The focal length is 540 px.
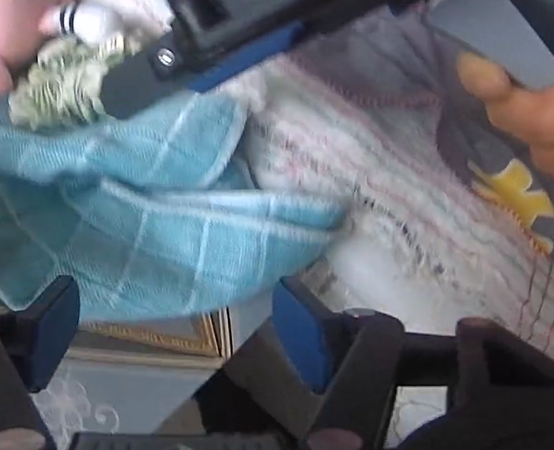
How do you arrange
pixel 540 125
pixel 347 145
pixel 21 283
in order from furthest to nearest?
pixel 347 145
pixel 21 283
pixel 540 125

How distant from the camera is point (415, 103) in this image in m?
0.33

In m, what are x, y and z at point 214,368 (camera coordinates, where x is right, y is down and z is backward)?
(-0.026, 0.063, -0.227)

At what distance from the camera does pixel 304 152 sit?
11.20 inches

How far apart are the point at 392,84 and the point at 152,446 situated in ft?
1.08

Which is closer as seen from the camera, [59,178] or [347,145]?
[59,178]

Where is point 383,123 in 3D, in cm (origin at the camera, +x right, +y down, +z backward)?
(6.2, -5.6, -30.0)

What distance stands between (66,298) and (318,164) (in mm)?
182

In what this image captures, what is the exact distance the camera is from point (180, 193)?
10.17 inches

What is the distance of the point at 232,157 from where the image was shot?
0.28 m

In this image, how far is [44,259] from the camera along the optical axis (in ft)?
0.72

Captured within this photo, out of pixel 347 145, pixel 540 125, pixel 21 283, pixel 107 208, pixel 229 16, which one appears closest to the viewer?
pixel 229 16

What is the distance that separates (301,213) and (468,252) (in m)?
0.09

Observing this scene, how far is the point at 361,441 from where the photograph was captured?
6.8cm

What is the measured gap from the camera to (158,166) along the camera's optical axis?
249 millimetres

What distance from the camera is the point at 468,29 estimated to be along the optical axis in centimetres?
16.1

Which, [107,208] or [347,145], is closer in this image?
[107,208]

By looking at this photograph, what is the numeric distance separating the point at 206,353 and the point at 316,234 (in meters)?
0.08

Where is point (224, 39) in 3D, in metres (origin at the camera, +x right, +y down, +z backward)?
(-0.013, -0.049, -0.136)

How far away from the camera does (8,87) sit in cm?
26.0

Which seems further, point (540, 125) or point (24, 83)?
point (24, 83)

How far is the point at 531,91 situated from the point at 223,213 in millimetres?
150

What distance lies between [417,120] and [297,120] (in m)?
0.08
